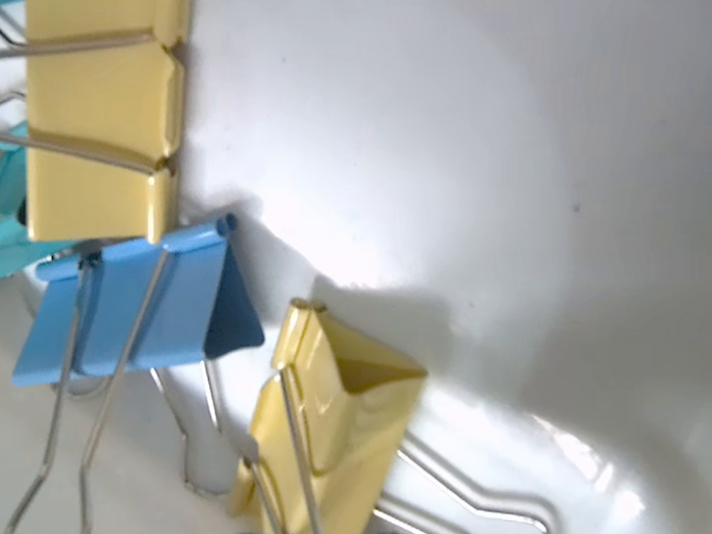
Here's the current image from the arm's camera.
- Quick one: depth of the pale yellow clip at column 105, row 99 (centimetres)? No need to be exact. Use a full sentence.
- The z-distance from the camera to the pale yellow clip at column 105, row 99 is 12 centimetres.
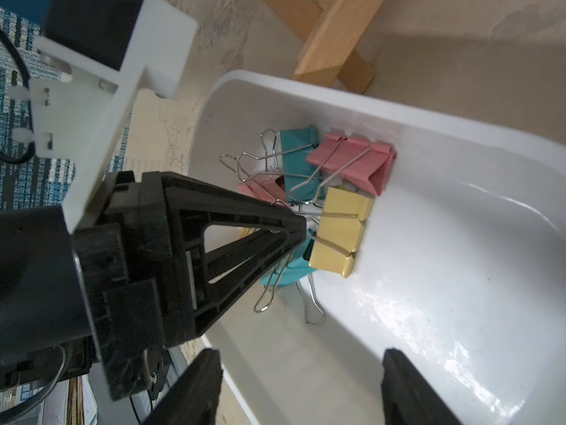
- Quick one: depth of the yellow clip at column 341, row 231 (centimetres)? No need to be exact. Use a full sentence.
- The z-distance from the camera to the yellow clip at column 341, row 231 is 19 centimetres.
